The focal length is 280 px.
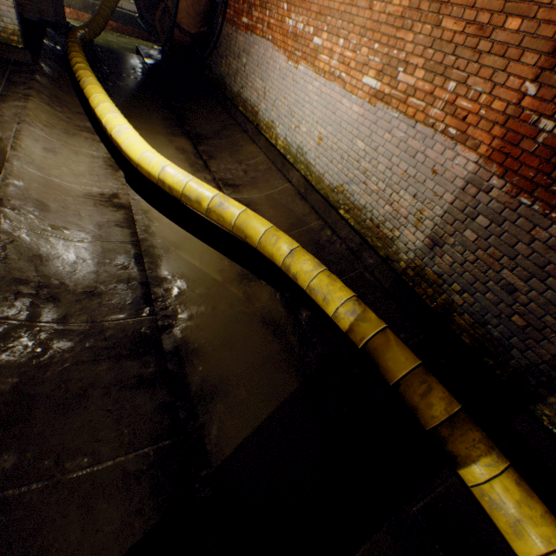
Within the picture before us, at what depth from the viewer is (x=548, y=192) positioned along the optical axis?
8.23 ft

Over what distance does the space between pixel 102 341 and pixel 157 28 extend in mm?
10557

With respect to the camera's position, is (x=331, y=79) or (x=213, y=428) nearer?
(x=213, y=428)

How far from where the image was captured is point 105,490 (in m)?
1.87

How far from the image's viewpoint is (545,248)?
2580mm

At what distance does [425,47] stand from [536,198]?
2154 mm

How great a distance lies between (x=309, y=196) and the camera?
5.30m

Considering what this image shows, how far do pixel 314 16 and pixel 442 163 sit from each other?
11.9ft

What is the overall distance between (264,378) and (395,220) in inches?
109

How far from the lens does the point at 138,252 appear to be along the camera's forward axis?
3.57 metres

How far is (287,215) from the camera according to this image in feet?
16.8

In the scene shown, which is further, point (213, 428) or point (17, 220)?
point (17, 220)

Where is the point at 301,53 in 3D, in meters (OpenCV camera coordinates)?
(0.43, -4.18, 5.18)

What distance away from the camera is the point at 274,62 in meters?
5.98

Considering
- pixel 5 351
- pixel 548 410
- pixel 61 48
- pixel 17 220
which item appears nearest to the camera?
pixel 5 351

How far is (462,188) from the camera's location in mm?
3115

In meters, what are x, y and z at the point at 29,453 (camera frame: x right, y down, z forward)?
(-1.61, 1.13, 1.80)

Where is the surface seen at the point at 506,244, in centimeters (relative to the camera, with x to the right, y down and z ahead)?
(233, -34, 283)

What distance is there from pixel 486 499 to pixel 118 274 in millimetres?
4089

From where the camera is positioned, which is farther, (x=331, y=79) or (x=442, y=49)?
(x=331, y=79)

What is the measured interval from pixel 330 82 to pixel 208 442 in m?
5.40

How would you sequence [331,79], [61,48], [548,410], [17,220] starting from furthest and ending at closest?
[61,48], [331,79], [17,220], [548,410]

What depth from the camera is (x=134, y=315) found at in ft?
9.52
